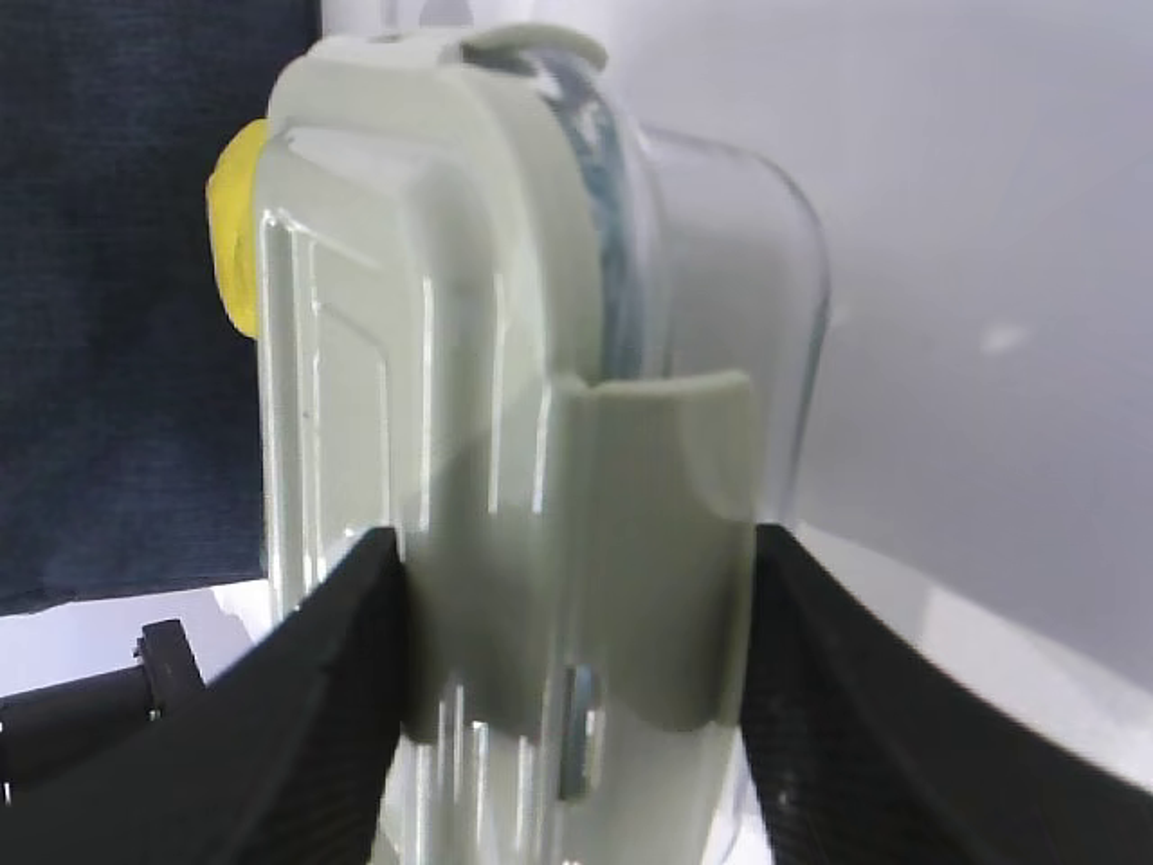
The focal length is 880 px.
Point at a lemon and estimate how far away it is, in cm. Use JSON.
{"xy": [236, 224], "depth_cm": 25.1}
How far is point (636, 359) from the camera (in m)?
0.092
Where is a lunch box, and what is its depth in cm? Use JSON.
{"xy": [471, 361], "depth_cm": 9.7}
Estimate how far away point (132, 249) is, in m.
0.271
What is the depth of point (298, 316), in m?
0.146
